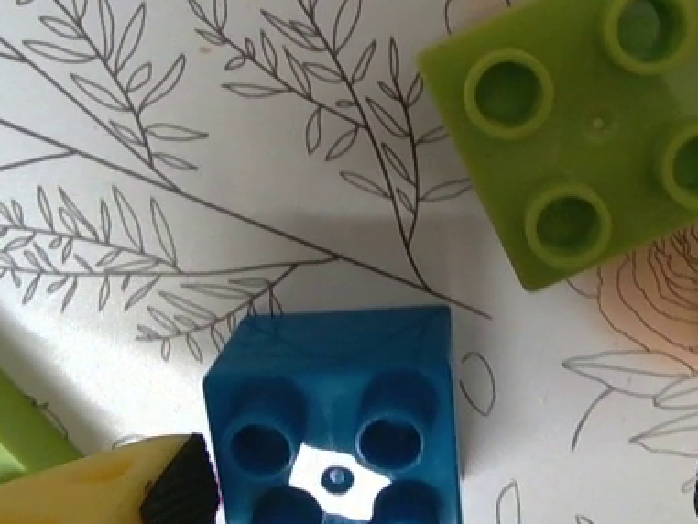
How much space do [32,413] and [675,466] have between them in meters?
0.10

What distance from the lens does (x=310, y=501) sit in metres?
0.10

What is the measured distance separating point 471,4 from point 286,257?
45 mm

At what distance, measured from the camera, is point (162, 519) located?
86 millimetres

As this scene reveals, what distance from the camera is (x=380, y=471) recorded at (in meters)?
0.09

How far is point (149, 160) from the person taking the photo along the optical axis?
10.5 cm

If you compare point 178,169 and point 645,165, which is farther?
point 178,169

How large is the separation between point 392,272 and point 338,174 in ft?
0.05

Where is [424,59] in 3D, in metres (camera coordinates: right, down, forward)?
(0.008, -0.022, 0.077)

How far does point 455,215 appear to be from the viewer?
0.335 ft

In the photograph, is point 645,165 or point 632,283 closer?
point 645,165

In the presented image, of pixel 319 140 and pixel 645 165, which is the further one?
pixel 319 140

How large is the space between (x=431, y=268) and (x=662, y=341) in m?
0.04

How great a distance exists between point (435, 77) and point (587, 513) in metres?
0.08

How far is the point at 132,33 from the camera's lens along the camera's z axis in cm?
9.9

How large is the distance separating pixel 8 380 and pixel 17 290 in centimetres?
1.5

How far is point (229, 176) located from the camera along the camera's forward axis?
105 millimetres

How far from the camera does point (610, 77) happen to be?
7.4 centimetres

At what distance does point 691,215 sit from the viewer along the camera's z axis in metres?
0.08

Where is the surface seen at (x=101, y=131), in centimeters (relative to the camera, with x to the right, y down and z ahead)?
(-3.5, -1.9, 10.5)

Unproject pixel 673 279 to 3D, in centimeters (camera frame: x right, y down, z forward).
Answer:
(4.8, 0.3, 10.1)
